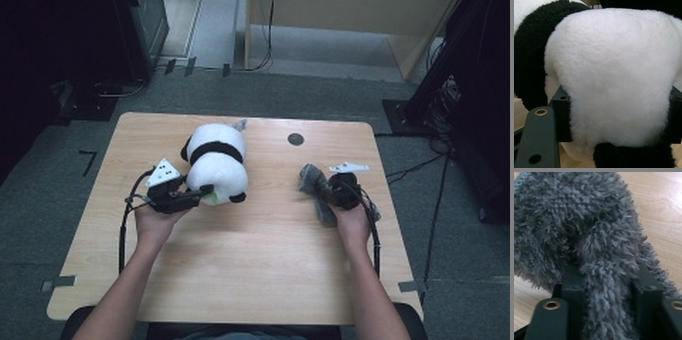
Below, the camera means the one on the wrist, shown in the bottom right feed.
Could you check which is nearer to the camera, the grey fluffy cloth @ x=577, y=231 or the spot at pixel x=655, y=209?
The grey fluffy cloth @ x=577, y=231

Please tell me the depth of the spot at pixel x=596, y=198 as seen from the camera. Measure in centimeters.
Approximately 8.6cm

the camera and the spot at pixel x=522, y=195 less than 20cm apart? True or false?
True

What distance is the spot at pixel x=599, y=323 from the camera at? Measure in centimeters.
Approximately 7.5cm

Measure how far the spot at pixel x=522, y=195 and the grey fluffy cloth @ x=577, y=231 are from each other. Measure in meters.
Approximately 0.028m

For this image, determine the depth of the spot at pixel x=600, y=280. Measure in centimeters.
Approximately 7.9cm

